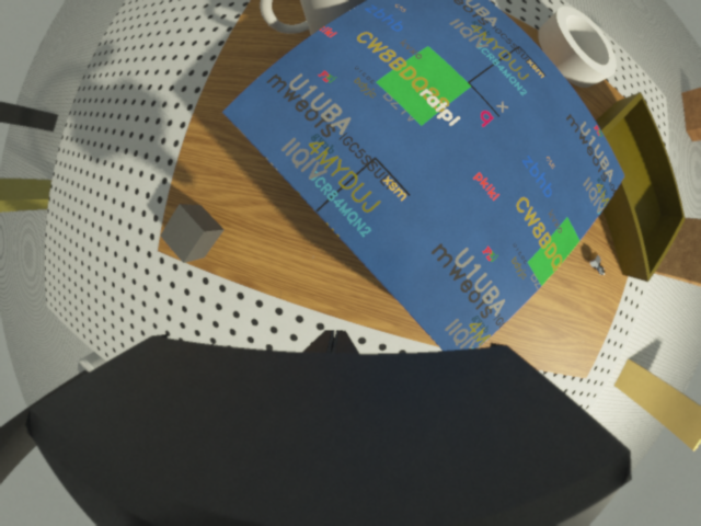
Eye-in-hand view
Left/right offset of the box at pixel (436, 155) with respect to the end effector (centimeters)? My estimate is 6.0 cm right.
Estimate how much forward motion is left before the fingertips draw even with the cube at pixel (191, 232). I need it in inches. About 3.3 in, forward only.
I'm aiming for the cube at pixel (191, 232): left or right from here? My answer: left.
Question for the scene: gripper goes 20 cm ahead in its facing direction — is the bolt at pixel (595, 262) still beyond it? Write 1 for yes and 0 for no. 0
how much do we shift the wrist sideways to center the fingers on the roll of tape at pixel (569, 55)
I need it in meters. 0.261 m right, more or less.
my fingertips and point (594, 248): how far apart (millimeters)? About 334 mm.
